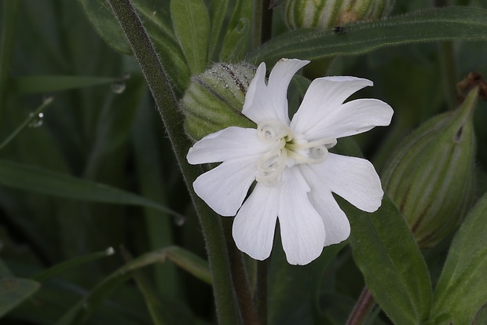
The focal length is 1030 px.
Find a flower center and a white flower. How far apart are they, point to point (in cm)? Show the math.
Flower center: at (287, 151), depth ≈ 13.3 cm
White flower: at (291, 164), depth ≈ 13.2 cm
Difference in the image plane ≈ 0.2 cm
Depth difference = 13.3 - 13.2 = 0.1 cm
Straight-line distance = √(difference in the image plane² + depth difference²) = √(0.2² + 0.1²) = 0.2 cm
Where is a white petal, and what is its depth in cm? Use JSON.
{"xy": [331, 107], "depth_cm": 13.2}
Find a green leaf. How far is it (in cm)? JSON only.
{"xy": [56, 83], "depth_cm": 18.9}
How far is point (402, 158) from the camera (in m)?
0.16
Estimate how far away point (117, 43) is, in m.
0.16
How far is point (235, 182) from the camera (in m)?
0.13
